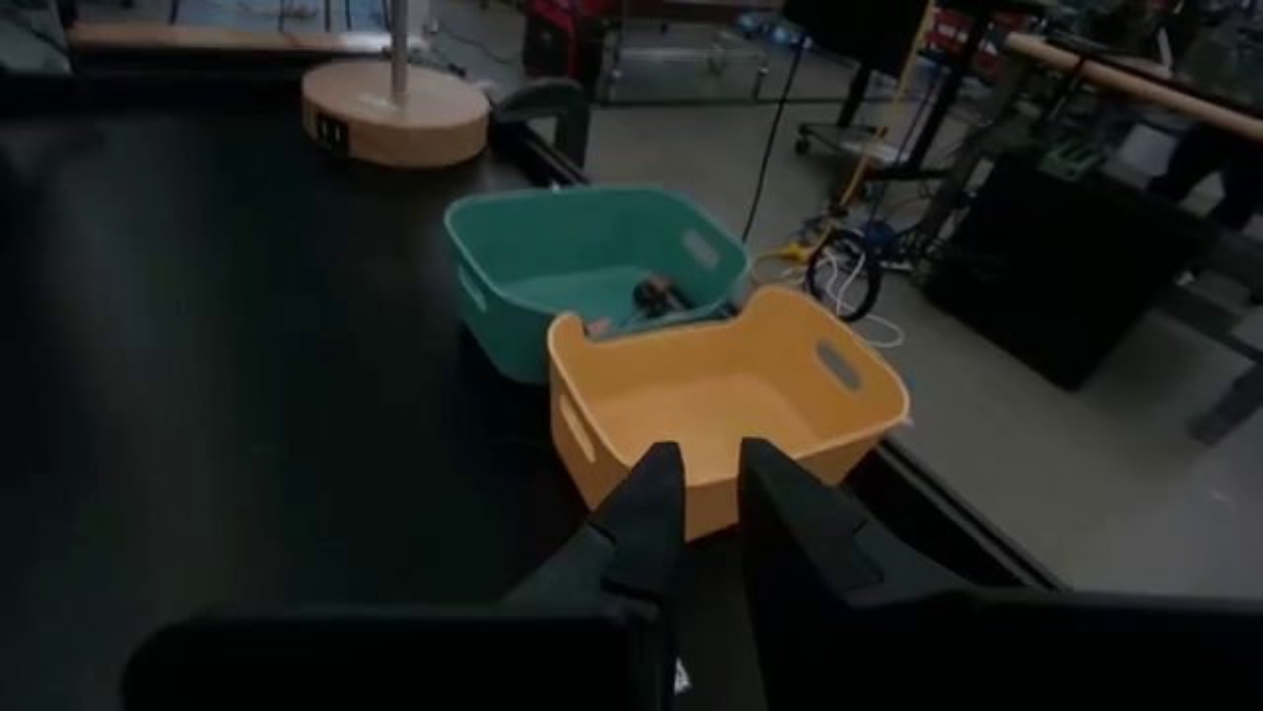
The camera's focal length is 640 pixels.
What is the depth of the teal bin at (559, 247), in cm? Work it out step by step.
Real size ≈ 15.9 cm
Opposite edges: (459, 294), (746, 265)
Size in pixels = sqrt((746 - 459)^2 + (294 - 265)^2) = 288 px
Distance from the camera = focal length * real size / size in pixels = 640 * 15.9 / 288 = 35.3 cm
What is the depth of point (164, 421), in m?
0.267
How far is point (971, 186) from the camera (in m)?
2.376
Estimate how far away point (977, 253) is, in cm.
214.5
